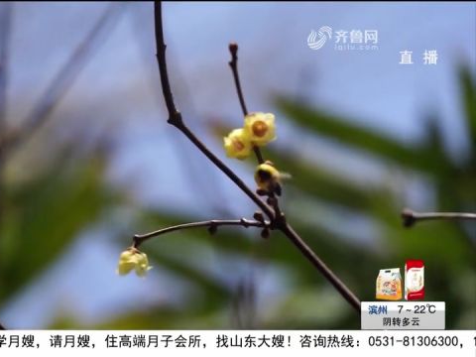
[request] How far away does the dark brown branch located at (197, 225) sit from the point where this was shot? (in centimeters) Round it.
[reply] 73 cm.
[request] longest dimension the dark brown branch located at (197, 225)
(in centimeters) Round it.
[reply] 8 cm.
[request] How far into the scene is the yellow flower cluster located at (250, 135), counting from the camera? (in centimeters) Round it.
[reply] 72 cm.
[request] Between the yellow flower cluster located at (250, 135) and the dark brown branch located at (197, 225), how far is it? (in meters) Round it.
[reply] 0.06 m.
